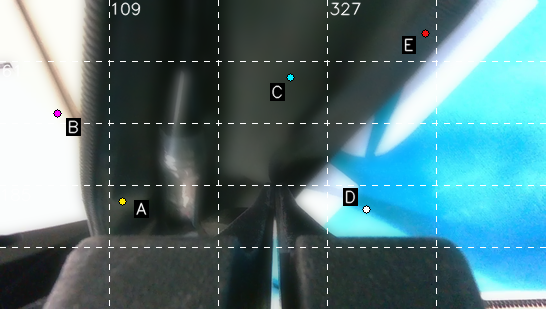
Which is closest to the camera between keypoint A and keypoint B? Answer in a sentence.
Between keypoint B and keypoint A, the nearer to the camera turns out to be keypoint A.

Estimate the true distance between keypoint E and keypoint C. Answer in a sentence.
Taking depth into account, keypoint E and keypoint C are 0.055 meters apart.

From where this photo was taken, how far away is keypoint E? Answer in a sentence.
The distance from the camera to keypoint E comes out to 0.089 meters.

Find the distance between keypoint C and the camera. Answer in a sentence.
The distance from the camera to keypoint C is 0.124 meters.

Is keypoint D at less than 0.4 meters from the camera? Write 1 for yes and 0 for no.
1

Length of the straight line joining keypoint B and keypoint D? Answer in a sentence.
The distance separating keypoint B and keypoint D is roughly 0.414 meters.

